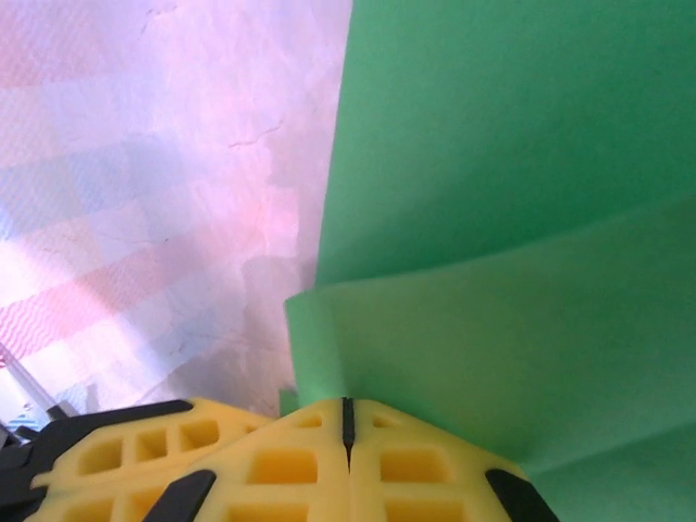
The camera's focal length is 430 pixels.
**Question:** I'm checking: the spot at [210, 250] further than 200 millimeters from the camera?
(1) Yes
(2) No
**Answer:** 2

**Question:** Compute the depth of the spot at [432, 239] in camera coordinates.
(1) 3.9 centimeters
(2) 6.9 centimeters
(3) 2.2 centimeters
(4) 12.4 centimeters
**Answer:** 2

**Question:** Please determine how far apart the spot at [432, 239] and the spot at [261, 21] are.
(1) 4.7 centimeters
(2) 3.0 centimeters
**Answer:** 1

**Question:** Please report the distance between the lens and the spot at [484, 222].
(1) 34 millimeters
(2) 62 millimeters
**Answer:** 2

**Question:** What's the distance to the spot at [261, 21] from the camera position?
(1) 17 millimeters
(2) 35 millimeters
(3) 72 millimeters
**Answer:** 3

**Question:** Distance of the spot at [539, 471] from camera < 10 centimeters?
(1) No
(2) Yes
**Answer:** 2

